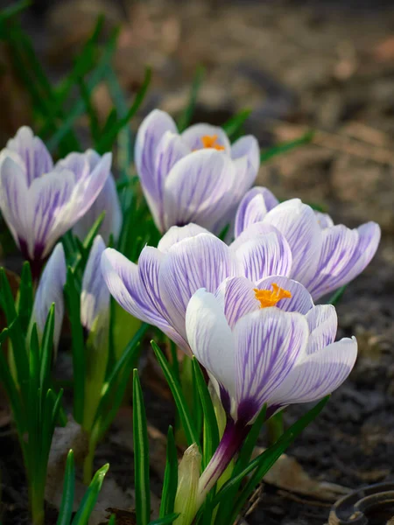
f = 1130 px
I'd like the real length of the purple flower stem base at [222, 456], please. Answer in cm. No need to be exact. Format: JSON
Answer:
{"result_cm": 4}
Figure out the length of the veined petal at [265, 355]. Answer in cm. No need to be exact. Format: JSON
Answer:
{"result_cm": 4}
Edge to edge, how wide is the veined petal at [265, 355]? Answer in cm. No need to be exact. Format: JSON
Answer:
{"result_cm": 2}
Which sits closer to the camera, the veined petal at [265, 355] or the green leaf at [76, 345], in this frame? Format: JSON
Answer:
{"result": "veined petal"}
